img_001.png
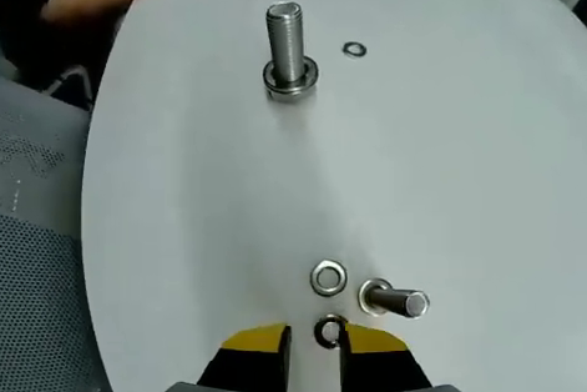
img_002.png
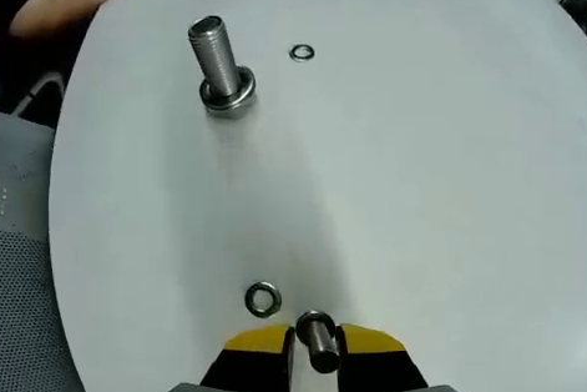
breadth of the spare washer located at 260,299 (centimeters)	2
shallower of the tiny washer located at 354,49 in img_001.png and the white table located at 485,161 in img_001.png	white table
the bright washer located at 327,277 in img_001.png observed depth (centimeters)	14
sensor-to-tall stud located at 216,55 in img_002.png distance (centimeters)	11
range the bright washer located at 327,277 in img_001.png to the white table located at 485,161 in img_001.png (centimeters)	14
